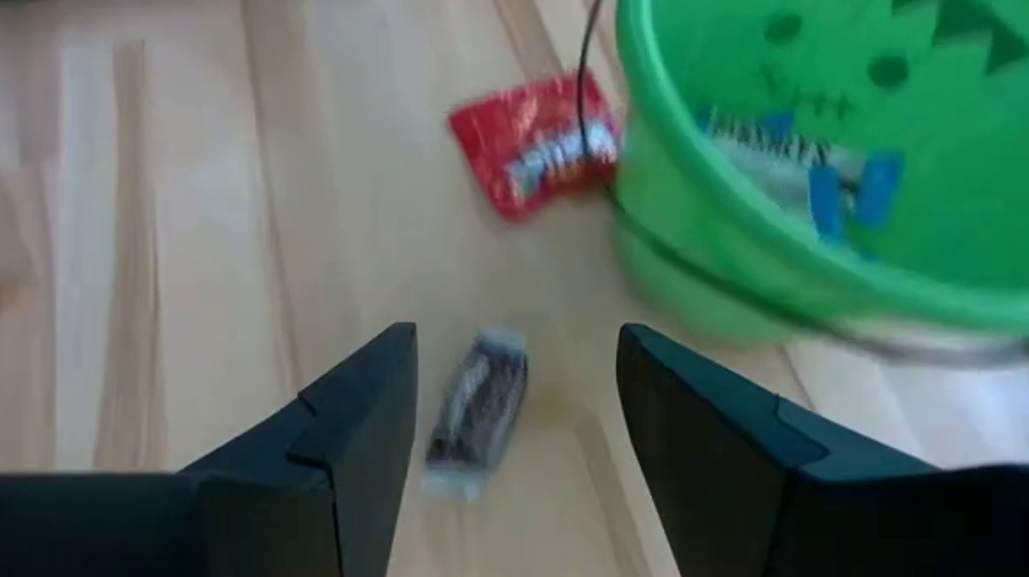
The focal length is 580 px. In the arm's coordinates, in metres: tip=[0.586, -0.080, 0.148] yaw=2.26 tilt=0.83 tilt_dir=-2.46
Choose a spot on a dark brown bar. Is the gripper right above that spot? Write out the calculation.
Dark brown bar: pixel (475, 399)
Where the gripper would land: (502, 457)
Error right in the image ~ -0.011 m
Error up in the image ~ 0.021 m
Image right, in the arm's axes = (cos(yaw), sin(yaw)) = (cos(2.26), sin(2.26)) = (-0.636, 0.772)
Image up, in the arm's axes = (-sin(yaw), cos(yaw)) = (-0.772, -0.636)
Move = error right * image right + error up * image up = -0.011 * (-0.636, 0.772) + 0.021 * (-0.772, -0.636) = (-0.009, -0.022) m
Target = tip + move = (0.586, -0.080) + (-0.009, -0.022) = (0.577, -0.102) m
Distance to move = sqrt((-0.009)**2 + (-0.022)**2) = 0.024 m
Lined up (within 0.02 m)? 0.024 >= 0.02, so no
